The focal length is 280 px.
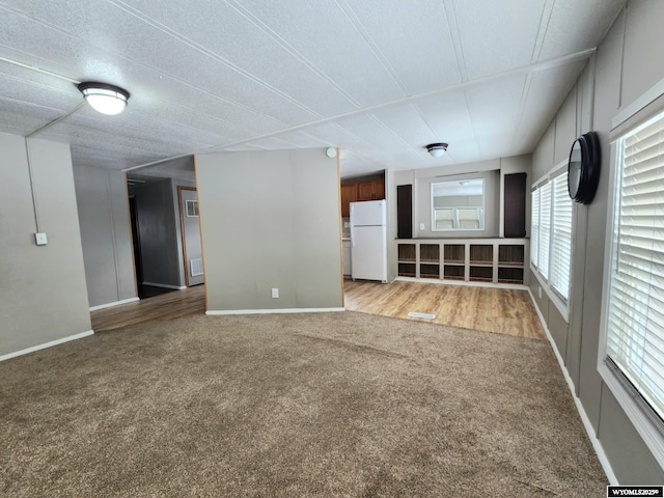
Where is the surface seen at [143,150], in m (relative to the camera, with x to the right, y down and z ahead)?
(-2.57, -1.34, 3.76)

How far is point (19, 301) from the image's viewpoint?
298cm

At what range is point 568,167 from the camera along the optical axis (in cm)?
215

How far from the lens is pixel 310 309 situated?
4086mm

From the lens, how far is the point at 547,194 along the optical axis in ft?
10.5

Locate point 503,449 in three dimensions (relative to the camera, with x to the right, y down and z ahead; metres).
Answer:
(0.94, 1.10, 1.51)

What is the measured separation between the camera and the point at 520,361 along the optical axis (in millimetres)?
2418

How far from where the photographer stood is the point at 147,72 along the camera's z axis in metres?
1.89

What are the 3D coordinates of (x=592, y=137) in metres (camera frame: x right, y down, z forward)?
(1.55, -0.66, 1.64)

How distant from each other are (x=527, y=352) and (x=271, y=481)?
2459 mm

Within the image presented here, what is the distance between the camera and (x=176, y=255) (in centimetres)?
592

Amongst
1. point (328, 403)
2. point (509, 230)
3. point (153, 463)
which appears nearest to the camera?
point (153, 463)

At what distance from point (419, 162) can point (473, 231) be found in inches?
70.7

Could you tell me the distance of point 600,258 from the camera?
60.6 inches

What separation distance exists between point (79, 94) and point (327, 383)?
119 inches

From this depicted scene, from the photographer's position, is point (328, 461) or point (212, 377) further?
point (212, 377)

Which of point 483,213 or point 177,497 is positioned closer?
point 177,497

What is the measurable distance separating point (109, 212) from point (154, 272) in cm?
199

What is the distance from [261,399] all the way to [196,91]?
2.43 m

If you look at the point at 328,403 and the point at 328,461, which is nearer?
the point at 328,461

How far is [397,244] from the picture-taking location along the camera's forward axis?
6090 millimetres

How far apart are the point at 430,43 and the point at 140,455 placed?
2.94 meters

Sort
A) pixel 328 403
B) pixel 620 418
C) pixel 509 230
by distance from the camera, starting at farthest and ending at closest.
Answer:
pixel 509 230, pixel 328 403, pixel 620 418
